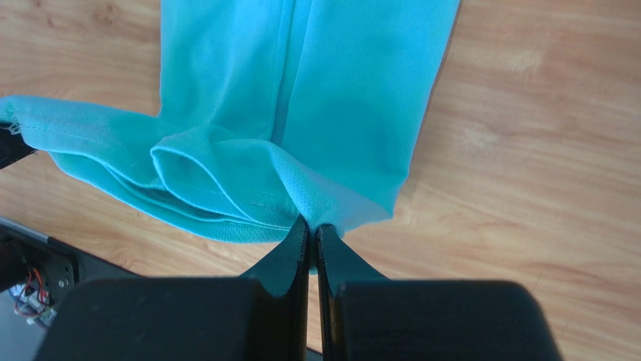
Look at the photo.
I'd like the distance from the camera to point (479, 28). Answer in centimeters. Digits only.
20.3
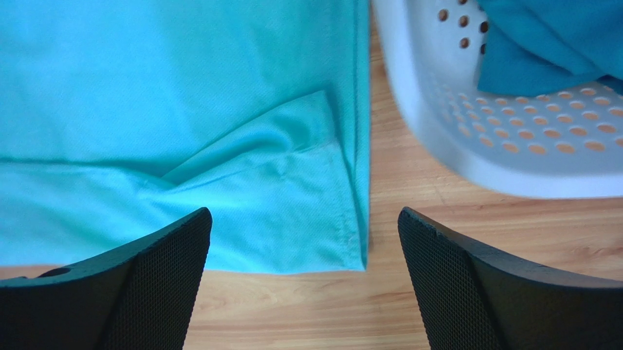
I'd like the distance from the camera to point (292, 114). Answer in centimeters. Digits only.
21.8
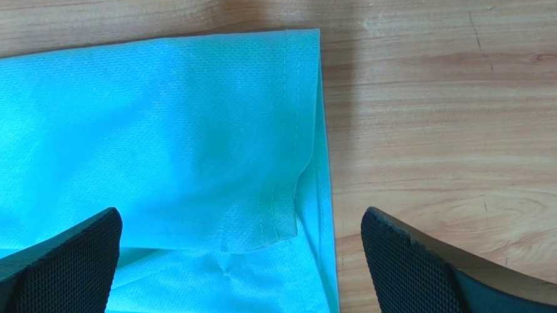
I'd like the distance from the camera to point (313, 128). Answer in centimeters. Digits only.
18.9
